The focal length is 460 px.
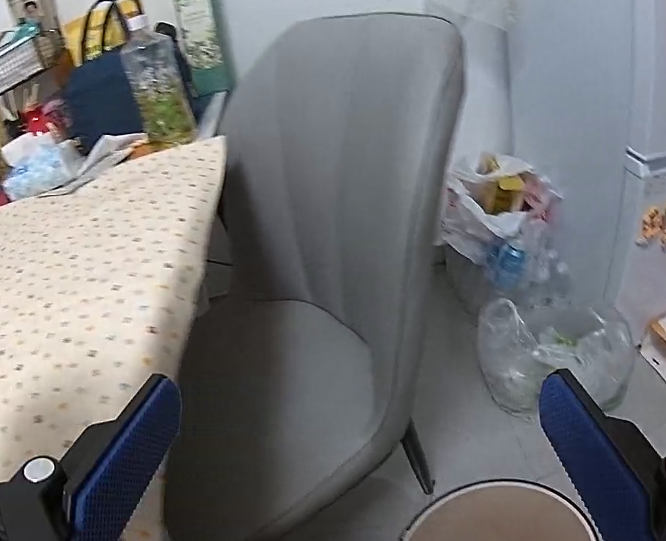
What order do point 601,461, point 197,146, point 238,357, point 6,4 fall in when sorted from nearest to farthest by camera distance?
point 601,461
point 197,146
point 238,357
point 6,4

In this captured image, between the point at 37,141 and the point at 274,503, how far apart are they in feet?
2.314

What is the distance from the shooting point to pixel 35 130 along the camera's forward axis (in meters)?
0.733

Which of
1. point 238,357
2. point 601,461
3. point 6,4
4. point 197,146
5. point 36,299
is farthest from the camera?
point 6,4

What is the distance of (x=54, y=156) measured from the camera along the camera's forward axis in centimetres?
67.1

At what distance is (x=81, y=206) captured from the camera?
59.1 cm

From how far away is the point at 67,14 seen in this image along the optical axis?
0.883 meters

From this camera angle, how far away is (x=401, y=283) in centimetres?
44.5

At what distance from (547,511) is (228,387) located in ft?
1.600

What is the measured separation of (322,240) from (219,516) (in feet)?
1.419

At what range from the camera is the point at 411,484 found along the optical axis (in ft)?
3.010

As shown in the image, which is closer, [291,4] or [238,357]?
[238,357]

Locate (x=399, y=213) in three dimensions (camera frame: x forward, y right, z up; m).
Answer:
(0.420, 0.062, 0.053)

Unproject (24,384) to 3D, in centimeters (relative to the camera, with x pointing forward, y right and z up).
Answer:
(31.3, -26.1, -10.0)

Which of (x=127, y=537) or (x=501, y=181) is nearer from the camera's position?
(x=127, y=537)

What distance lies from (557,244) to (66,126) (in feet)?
3.977

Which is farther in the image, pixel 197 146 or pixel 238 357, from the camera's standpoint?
pixel 238 357

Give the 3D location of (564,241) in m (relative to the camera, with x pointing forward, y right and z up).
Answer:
(1.065, 0.596, 0.068)

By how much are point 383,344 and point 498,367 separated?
54.6 centimetres

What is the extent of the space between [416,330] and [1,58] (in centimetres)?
110.6

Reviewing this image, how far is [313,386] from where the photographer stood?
64.8cm

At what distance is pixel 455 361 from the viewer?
3.798 feet

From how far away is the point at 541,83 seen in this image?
3.094ft
